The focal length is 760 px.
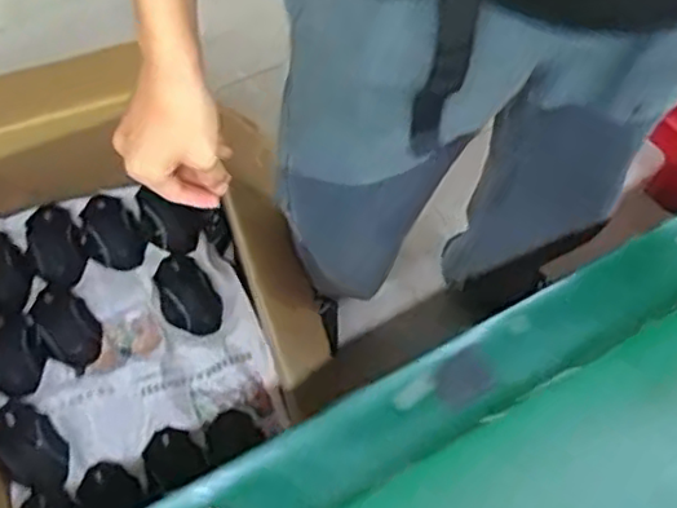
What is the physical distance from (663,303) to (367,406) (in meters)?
0.205

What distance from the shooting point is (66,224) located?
1037 millimetres

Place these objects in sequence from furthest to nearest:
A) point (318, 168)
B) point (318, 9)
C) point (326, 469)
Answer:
point (318, 168), point (318, 9), point (326, 469)

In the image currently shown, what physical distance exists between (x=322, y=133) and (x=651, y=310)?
278 millimetres

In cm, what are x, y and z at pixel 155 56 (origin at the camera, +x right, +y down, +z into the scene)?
(-11.7, -12.8, 48.5)

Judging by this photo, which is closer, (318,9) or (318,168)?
(318,9)

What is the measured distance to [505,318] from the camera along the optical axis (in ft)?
1.545

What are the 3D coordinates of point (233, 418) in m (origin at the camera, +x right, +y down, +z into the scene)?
(-0.132, 0.205, 0.984)

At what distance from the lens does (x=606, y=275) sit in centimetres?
48.2

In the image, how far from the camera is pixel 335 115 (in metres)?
0.584

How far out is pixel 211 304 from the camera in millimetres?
1056

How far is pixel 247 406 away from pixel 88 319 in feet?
0.762

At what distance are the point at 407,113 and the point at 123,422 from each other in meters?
0.603

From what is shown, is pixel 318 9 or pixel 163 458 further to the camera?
pixel 163 458

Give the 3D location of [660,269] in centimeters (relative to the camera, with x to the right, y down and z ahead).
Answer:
(20.8, 0.9, 48.8)

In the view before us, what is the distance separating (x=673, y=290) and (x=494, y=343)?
12.8 cm

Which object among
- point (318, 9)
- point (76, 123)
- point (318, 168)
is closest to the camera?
point (318, 9)

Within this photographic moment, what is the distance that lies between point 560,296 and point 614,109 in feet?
0.701

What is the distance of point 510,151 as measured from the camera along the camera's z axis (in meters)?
0.795

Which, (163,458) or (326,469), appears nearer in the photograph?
(326,469)

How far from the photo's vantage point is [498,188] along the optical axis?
0.879m

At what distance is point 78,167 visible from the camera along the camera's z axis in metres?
1.099

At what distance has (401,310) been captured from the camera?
119.3 cm
